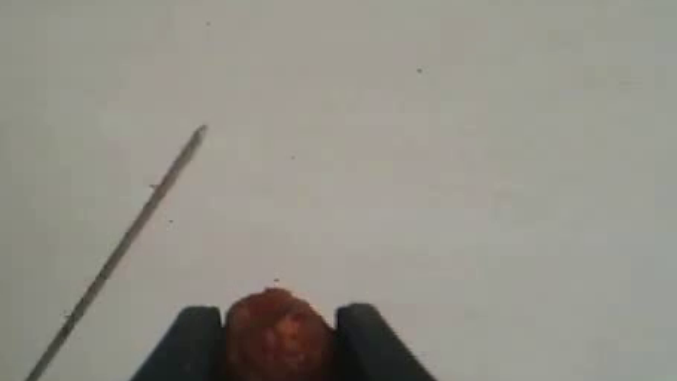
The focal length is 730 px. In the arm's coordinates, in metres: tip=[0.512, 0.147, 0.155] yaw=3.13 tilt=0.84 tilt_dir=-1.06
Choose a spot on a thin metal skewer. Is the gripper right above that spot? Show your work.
Thin metal skewer: at (186, 155)
Where the gripper would land: (281, 361)
Offset right in the image ≈ -0.150 m
Offset up in the image ≈ 0.120 m
Image right, in the arm's axes = (cos(yaw), sin(yaw)) = (cos(3.13), sin(3.13)) = (-1.000, 0.012)
Image up, in the arm's axes = (-sin(yaw), cos(yaw)) = (-0.012, -1.000)
Move = offset right × image right + offset up × image up = -0.150 × (-1.000, 0.012) + 0.120 × (-0.012, -1.000) = (0.149, -0.122) m
New position = tip + move = (0.512, 0.147) + (0.149, -0.122) = (0.661, 0.025) m
Distance to move = √(0.149² + (-0.122)²) = 0.193 m
Lined up (within 0.02 m)? 0.193 ≥ 0.02, so no
